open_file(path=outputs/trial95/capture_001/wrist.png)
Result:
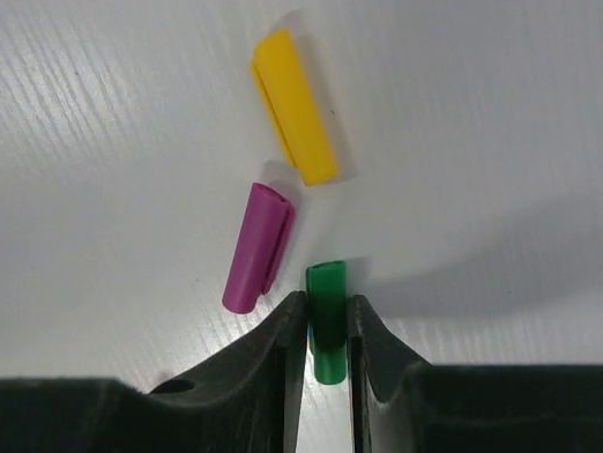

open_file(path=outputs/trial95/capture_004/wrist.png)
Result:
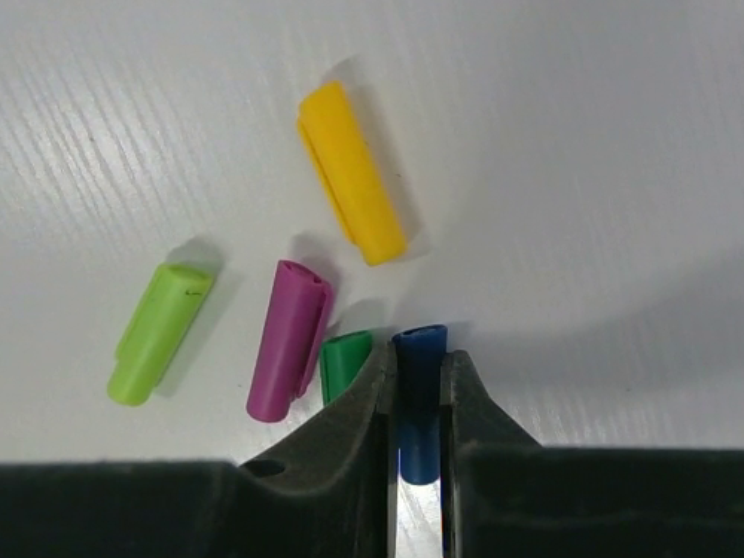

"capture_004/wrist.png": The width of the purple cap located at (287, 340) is fourteen millimetres.
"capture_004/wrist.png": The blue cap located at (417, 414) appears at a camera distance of one hundred forty-three millimetres.
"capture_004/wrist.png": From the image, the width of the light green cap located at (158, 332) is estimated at fourteen millimetres.
